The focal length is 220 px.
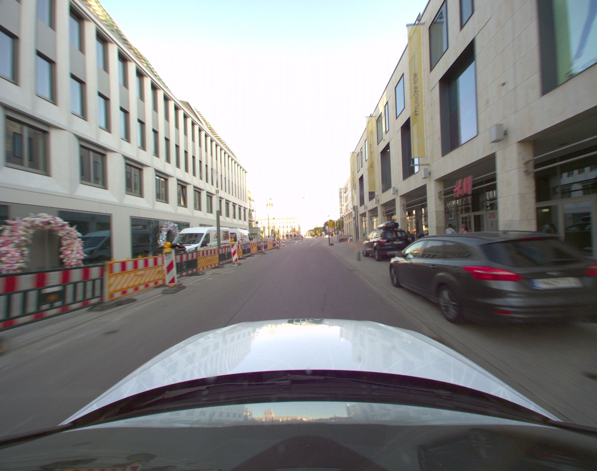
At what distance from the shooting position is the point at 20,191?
8.38 metres

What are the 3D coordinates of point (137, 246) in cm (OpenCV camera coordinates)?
(-1249, 95, 1689)

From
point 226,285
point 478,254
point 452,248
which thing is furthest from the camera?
point 226,285

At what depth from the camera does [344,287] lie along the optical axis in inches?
271

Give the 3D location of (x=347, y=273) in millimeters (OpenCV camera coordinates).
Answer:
(1847, 1613, 9248)

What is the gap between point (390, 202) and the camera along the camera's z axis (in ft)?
67.3

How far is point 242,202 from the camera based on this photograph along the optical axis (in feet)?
118

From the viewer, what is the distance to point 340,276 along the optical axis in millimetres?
8578

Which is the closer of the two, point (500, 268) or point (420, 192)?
point (500, 268)

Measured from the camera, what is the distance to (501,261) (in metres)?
3.11

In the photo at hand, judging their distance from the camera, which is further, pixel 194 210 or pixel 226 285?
pixel 194 210

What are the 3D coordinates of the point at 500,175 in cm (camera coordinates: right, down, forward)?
(721, -212, 816)

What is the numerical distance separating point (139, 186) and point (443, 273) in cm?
1774

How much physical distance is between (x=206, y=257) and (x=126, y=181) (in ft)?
26.3

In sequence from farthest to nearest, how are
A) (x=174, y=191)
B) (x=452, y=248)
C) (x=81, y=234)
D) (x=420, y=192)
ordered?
(x=174, y=191), (x=420, y=192), (x=81, y=234), (x=452, y=248)

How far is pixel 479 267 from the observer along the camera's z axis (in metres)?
3.24

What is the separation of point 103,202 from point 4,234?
405 cm

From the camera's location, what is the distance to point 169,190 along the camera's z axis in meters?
17.6

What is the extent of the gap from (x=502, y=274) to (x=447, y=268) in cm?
78

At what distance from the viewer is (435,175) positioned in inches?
488

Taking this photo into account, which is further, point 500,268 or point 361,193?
point 361,193

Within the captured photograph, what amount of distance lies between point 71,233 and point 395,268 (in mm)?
13192

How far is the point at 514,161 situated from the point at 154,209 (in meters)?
19.3
